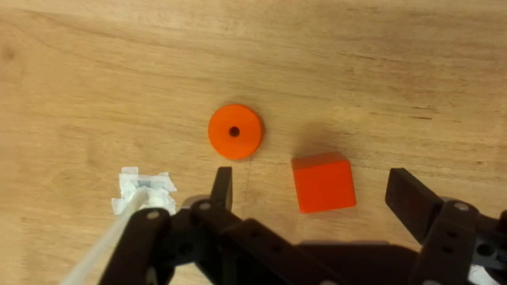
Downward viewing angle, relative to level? about 81 deg
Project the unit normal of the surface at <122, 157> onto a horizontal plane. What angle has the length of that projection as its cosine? about 90 deg
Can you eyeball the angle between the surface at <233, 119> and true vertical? about 87 deg
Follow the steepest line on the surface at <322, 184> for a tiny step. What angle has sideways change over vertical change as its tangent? about 88 deg
